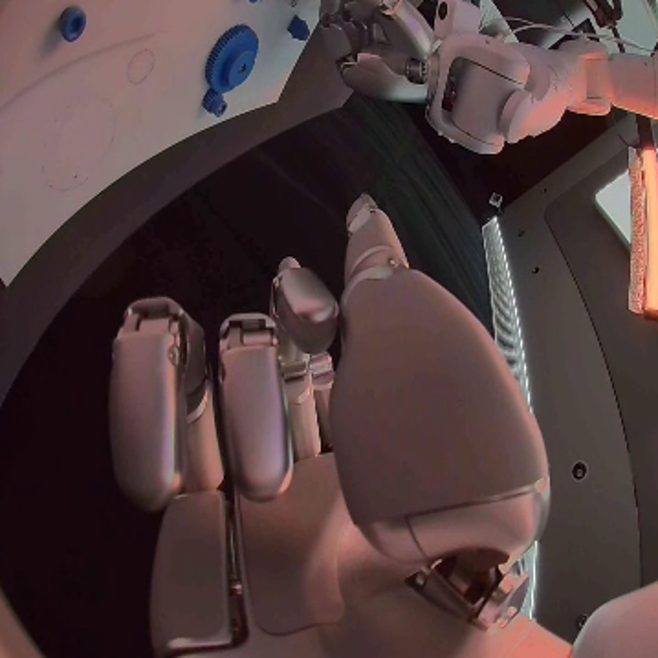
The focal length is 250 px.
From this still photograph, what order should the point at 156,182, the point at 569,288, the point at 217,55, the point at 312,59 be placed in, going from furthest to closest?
the point at 569,288, the point at 312,59, the point at 156,182, the point at 217,55

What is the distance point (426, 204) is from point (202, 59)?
185.1 centimetres

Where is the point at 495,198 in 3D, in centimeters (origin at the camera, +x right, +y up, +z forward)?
(195.2, 122.3, 232.2)

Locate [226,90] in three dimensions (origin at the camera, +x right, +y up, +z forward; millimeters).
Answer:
(-113, 193, 199)

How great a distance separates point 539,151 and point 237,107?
3.24 m

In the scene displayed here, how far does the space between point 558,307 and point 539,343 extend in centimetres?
29.8

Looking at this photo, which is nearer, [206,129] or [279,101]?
[206,129]

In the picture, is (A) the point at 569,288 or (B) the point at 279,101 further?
(A) the point at 569,288

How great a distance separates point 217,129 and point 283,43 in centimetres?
12.7

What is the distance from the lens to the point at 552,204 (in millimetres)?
1756

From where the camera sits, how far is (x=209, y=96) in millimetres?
197

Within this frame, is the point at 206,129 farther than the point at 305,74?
No

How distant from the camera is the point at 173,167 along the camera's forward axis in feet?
0.84

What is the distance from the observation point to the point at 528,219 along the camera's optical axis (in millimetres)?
1989

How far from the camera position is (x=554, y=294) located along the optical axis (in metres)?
1.45

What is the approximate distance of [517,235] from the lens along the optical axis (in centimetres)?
205.9

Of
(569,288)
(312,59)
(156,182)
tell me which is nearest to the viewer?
(156,182)

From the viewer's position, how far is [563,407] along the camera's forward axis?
109.7 cm

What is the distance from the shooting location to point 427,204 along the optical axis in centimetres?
172.1

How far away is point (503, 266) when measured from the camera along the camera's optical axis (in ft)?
6.79

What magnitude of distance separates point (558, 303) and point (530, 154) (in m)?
1.61

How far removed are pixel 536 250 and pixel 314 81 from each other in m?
2.43

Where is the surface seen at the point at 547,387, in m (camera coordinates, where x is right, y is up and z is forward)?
(1.459, -0.354, 1.250)
